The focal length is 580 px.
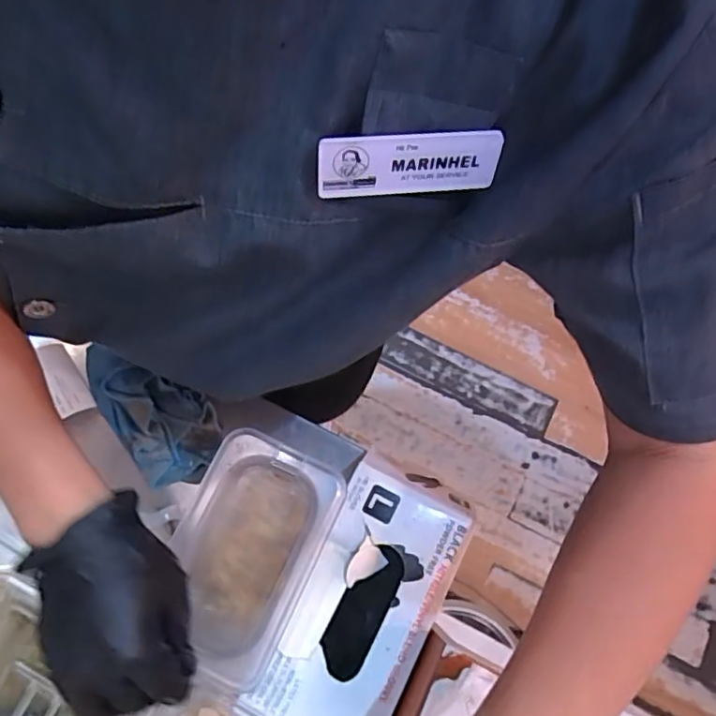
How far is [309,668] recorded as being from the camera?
1.452ft

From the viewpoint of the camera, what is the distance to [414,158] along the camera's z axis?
0.773 ft

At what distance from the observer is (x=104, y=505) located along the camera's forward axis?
33.0 cm

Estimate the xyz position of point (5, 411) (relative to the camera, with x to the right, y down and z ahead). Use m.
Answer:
(-0.201, 0.031, 0.331)

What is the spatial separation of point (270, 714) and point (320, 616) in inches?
3.07

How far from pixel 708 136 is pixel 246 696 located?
0.460m

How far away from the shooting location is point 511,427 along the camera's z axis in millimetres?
1320

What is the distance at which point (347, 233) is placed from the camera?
0.270m

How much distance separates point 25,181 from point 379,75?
0.482 feet

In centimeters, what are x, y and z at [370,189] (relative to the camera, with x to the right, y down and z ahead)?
(0.5, -7.1, 24.4)

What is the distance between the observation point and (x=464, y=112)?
8.96 inches

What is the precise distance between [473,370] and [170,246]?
116.0 cm

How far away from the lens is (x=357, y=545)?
0.467 m

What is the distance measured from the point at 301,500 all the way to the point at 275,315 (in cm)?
23.4

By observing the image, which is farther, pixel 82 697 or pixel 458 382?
pixel 458 382

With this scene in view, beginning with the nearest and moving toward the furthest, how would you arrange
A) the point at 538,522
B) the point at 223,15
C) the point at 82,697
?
the point at 223,15, the point at 82,697, the point at 538,522

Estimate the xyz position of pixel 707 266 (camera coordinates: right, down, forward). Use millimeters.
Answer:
(147, -39, 245)

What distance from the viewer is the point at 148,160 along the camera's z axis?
0.714 feet

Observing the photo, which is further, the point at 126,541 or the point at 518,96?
the point at 126,541

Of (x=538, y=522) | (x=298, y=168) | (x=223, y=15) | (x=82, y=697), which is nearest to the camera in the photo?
(x=223, y=15)

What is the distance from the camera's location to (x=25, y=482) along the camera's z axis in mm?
324

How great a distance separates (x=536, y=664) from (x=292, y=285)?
9.04 inches

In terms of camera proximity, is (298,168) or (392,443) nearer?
(298,168)
